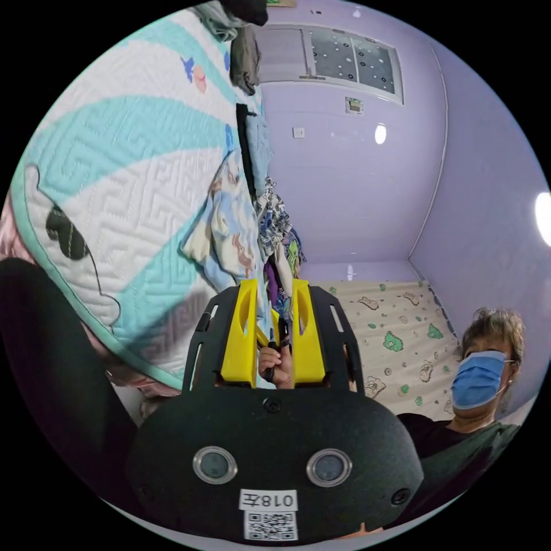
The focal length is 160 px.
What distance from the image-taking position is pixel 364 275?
6.884 feet

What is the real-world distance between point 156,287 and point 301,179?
184.7 centimetres

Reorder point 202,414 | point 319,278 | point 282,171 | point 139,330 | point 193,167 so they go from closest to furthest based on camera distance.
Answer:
point 202,414 < point 139,330 < point 193,167 < point 282,171 < point 319,278

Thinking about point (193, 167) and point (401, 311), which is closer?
point (193, 167)

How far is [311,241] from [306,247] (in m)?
0.106

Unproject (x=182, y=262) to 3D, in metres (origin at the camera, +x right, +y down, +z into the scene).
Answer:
(-0.120, -0.021, 0.180)

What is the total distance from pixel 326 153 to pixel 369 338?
1970 millimetres

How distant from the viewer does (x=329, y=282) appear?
200.6 cm

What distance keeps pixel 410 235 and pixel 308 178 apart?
1859 mm

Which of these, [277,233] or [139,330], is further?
[277,233]

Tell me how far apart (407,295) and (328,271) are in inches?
45.58

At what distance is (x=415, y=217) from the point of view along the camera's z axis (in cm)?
176.7

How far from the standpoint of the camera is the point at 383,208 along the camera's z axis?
1736 millimetres

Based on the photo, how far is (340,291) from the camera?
1885 millimetres

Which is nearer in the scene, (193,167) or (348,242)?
(193,167)

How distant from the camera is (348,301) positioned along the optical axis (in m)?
1.774

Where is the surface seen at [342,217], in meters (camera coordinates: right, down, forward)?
(0.827, -0.791, 1.867)

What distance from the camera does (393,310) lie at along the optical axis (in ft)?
5.236

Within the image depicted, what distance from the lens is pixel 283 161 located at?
1432mm

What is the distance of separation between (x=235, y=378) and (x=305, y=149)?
1907mm

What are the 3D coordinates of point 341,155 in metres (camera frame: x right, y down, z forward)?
(0.687, -1.329, 1.352)

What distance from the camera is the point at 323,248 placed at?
2196mm

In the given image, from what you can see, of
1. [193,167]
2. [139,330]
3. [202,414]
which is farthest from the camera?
[193,167]
